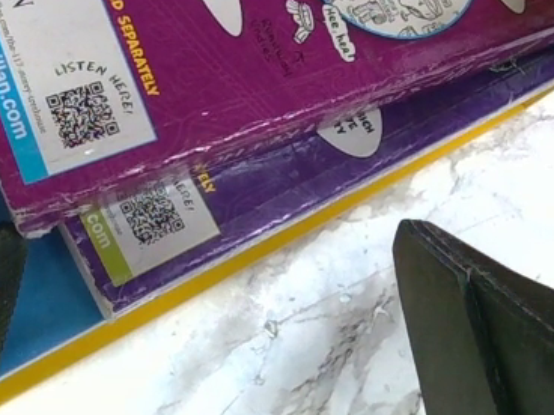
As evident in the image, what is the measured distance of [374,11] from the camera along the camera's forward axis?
155 mm

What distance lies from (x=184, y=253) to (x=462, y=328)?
0.070 m

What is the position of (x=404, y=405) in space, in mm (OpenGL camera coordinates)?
(61, -96, -331)

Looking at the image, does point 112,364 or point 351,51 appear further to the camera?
point 112,364

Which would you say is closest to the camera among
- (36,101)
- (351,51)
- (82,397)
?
(36,101)

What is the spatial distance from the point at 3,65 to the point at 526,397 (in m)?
0.109

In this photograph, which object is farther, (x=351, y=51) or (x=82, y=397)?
(x=82, y=397)

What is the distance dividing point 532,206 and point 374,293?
113 mm

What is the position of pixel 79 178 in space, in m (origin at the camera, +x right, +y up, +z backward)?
(-0.040, 0.006, -0.128)

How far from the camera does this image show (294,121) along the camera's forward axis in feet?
0.478

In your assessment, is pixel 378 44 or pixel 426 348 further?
pixel 378 44

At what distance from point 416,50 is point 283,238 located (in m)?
0.183

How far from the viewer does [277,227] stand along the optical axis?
168 millimetres

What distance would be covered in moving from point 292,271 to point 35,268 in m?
0.183

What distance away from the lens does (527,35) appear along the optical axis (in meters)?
0.169

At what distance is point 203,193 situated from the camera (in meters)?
0.159

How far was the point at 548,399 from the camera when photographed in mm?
83

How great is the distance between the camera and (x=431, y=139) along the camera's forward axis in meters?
0.183

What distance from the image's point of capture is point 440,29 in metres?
0.161

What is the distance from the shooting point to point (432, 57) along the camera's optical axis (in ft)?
0.521

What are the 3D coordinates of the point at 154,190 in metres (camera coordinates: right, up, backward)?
(-0.029, 0.004, -0.154)

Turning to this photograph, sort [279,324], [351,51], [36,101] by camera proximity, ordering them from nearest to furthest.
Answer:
[36,101], [351,51], [279,324]

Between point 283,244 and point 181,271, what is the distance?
0.578 feet
